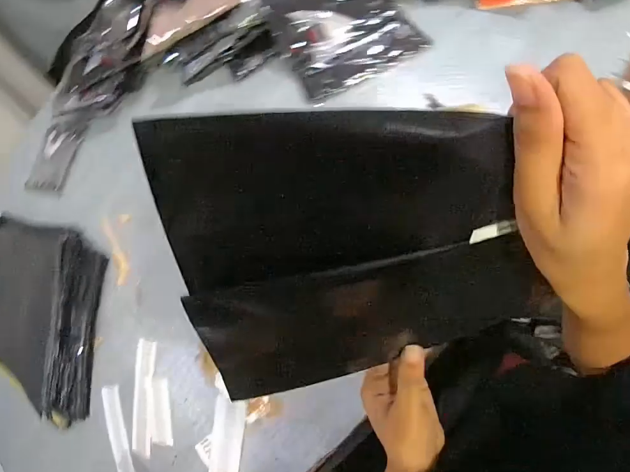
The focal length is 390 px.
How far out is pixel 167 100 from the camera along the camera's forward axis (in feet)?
2.266

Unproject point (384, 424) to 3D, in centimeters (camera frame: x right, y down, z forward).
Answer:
(4.5, 14.0, 26.3)

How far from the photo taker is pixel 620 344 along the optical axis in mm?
232

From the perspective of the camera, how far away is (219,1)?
0.543 m

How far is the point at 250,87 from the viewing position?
60.4cm

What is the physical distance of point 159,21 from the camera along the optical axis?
1.952 feet

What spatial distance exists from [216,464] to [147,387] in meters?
0.152

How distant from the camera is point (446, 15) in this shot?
0.534 m

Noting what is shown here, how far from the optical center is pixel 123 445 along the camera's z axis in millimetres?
485

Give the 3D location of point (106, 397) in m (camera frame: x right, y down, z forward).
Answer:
(-0.344, 0.253, 0.524)

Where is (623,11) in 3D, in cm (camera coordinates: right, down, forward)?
(49.3, -37.9, 41.8)

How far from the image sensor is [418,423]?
25.1 centimetres

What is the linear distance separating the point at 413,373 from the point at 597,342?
0.150m

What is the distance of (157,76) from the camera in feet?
2.246
